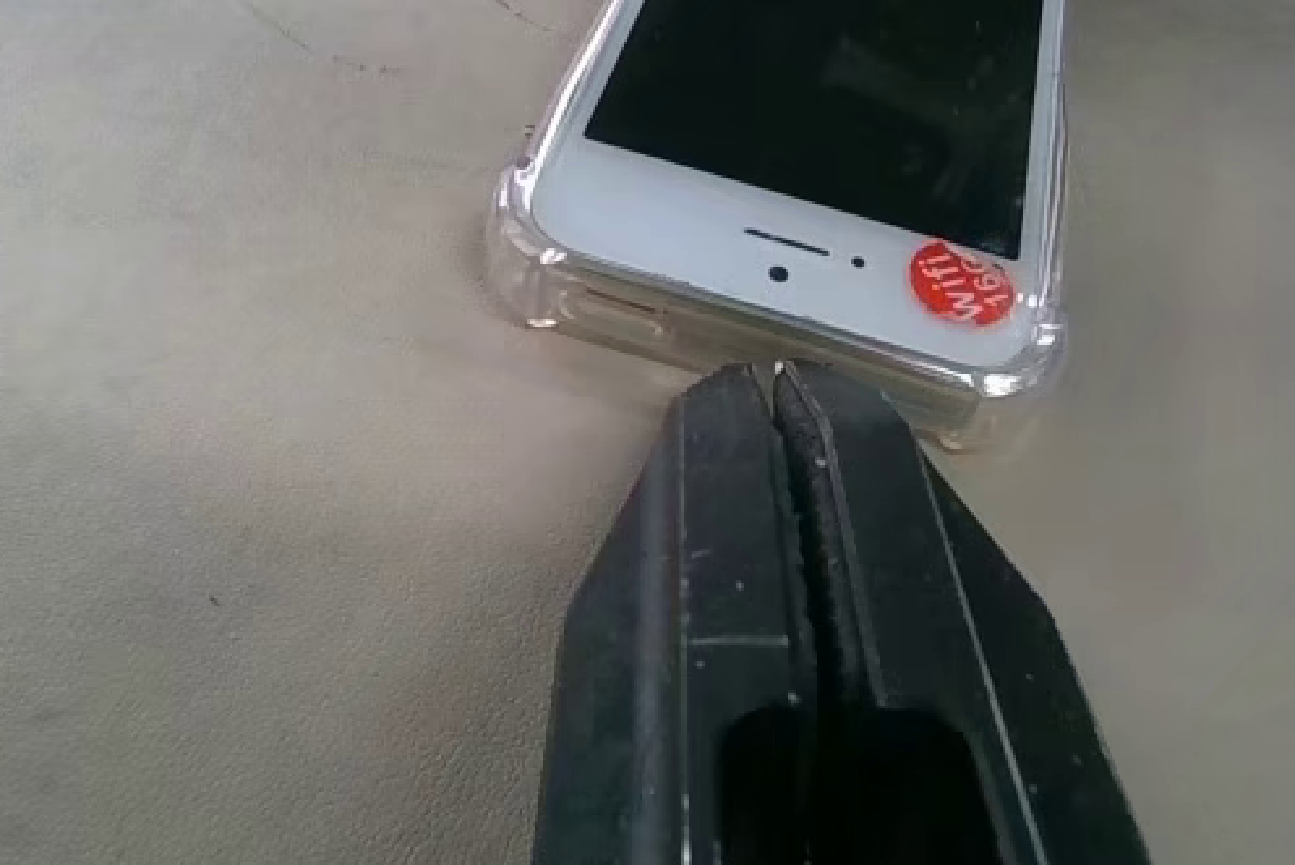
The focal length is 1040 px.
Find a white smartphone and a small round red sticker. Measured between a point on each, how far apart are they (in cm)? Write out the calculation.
White smartphone: pixel (808, 131), depth ~ 12.1 cm
Small round red sticker: pixel (969, 291), depth ~ 11.2 cm
Difference across the image ~ 2.5 cm
Depth difference = 12.1 - 11.2 = 0.9 cm
Straight-line distance = sqrt(difference across the image**2 + depth difference**2) = sqrt(2.5**2 + 0.9**2) = 2.7 cm
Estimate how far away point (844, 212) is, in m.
0.116
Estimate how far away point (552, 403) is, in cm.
10.6
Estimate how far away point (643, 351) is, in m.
0.112
